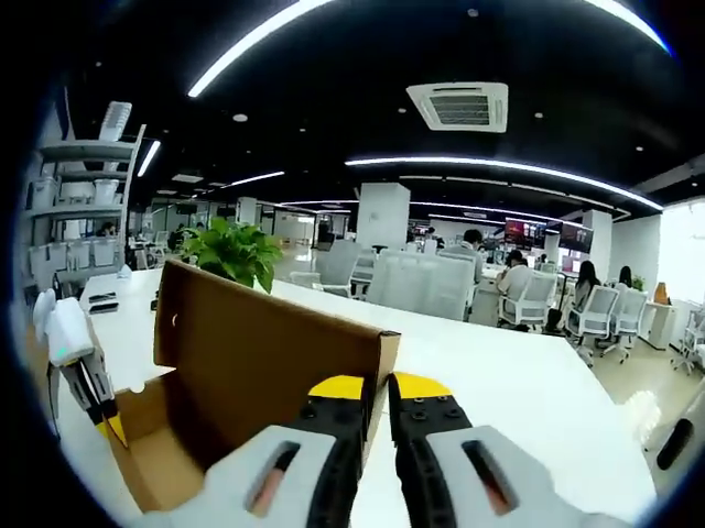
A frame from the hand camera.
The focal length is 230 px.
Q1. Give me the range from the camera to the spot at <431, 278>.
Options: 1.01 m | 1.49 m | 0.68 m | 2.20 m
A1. 1.01 m

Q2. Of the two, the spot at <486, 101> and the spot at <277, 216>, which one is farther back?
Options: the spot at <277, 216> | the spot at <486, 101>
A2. the spot at <277, 216>

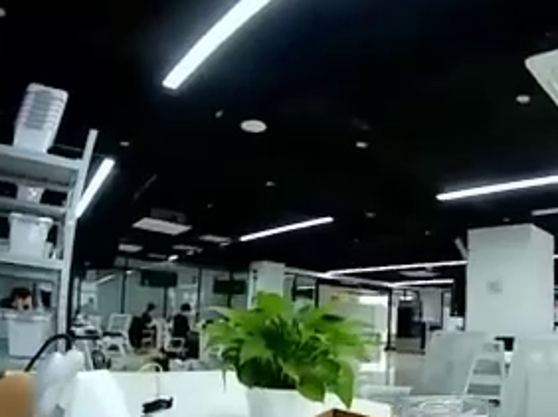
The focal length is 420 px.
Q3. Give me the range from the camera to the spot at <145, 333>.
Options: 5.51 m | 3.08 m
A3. 5.51 m

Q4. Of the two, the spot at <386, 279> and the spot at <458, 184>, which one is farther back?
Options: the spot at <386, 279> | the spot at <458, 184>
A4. the spot at <386, 279>

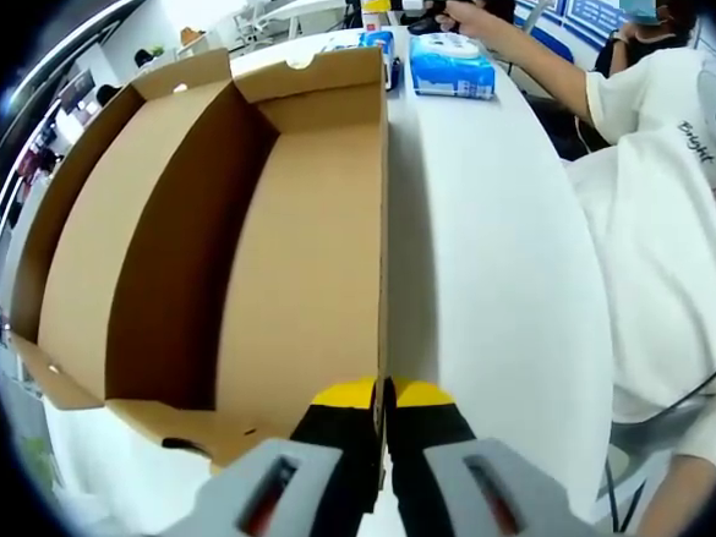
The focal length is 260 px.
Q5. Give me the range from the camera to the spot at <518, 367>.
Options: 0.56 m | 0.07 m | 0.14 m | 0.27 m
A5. 0.14 m

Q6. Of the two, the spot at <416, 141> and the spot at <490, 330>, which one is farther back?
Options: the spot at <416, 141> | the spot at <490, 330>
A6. the spot at <416, 141>

